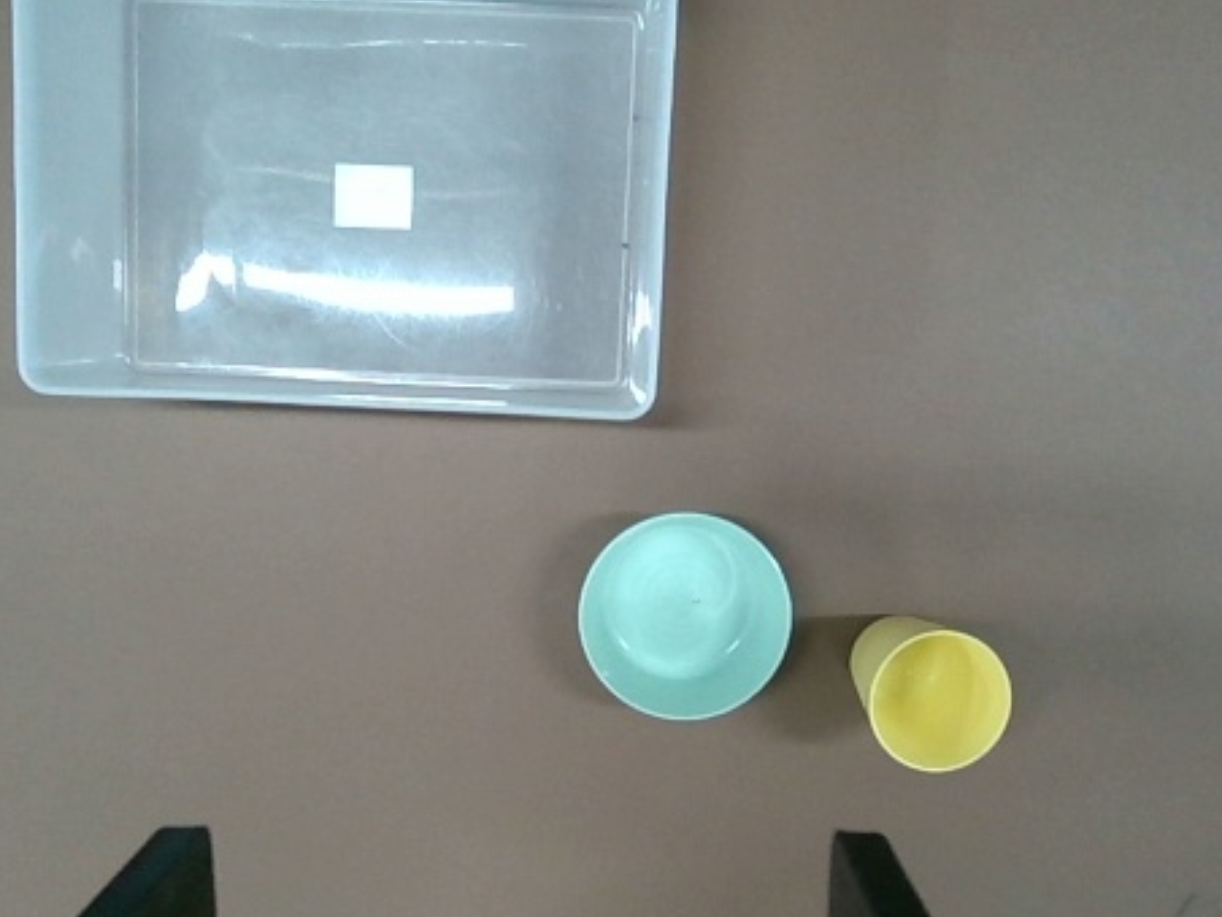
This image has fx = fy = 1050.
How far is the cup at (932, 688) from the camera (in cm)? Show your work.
Actual size ~ 7.5 cm
Edge pixels: (870, 715), (999, 660)
Apparent size = sqrt((999 - 870)**2 + (715 - 660)**2) = 140 px
Depth = focal length * actual size / apparent size = 1050 * 7.5 / 140 = 56.2 cm
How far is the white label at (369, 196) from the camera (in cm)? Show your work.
Actual size ~ 4.4 cm
Edge pixels: (336, 196), (412, 196)
Apparent size = 412 - 336 = 76 px
Depth = focal length * actual size / apparent size = 1050 * 4.4 / 76 = 60.8 cm
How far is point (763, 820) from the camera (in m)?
0.65
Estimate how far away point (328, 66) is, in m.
0.60
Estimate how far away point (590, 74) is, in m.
0.60
